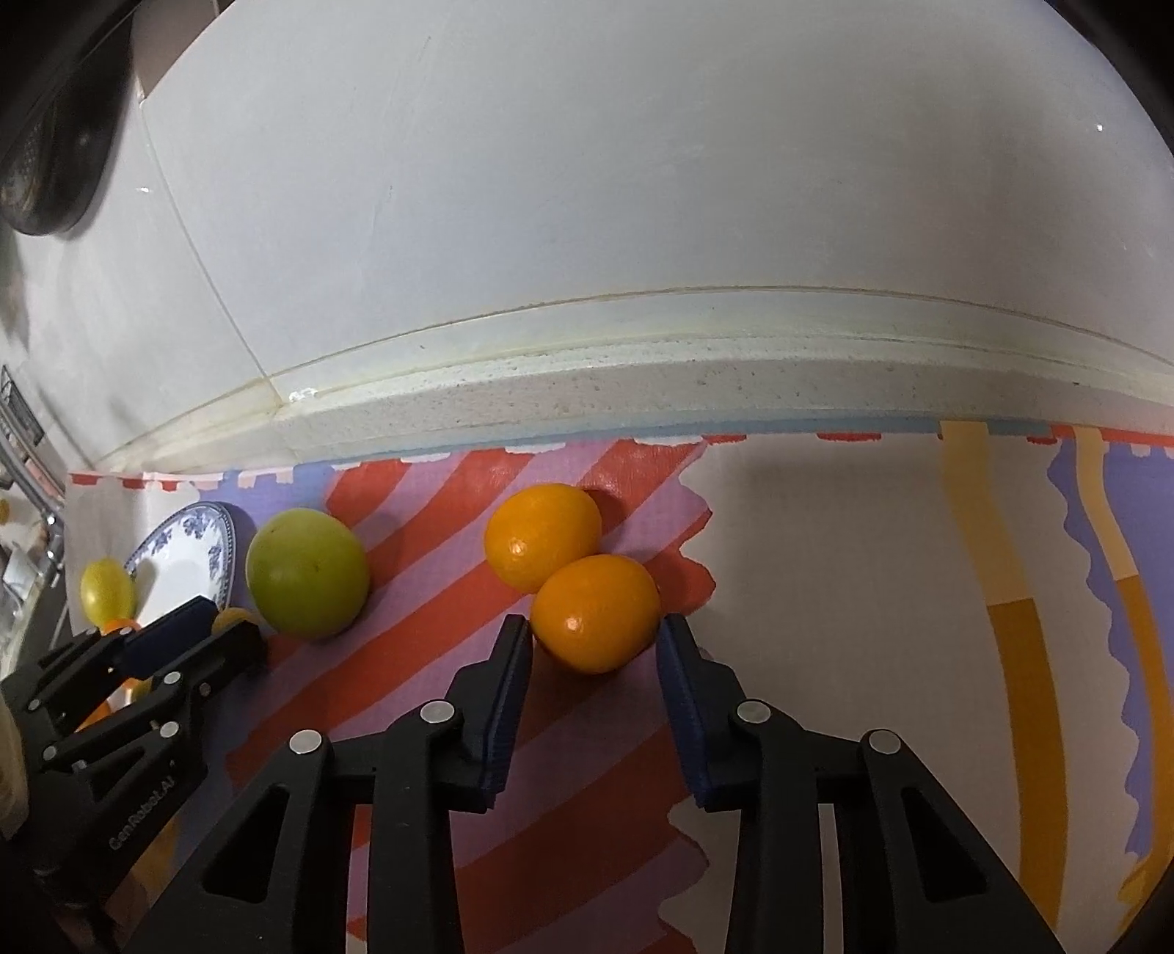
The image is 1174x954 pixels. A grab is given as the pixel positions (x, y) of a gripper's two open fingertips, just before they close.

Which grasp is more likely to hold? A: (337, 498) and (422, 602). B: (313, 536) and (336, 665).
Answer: B

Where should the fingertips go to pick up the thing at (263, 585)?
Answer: [[273, 661], [373, 520]]

